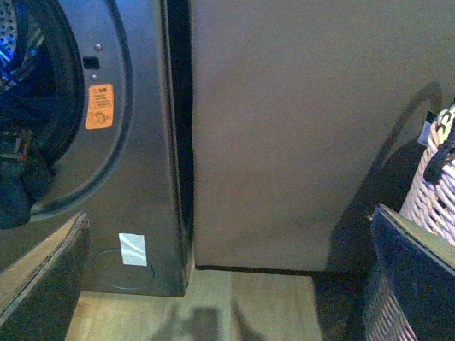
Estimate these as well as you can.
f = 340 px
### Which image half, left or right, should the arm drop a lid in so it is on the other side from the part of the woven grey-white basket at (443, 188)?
left

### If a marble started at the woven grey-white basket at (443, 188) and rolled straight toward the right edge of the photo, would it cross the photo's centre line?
no

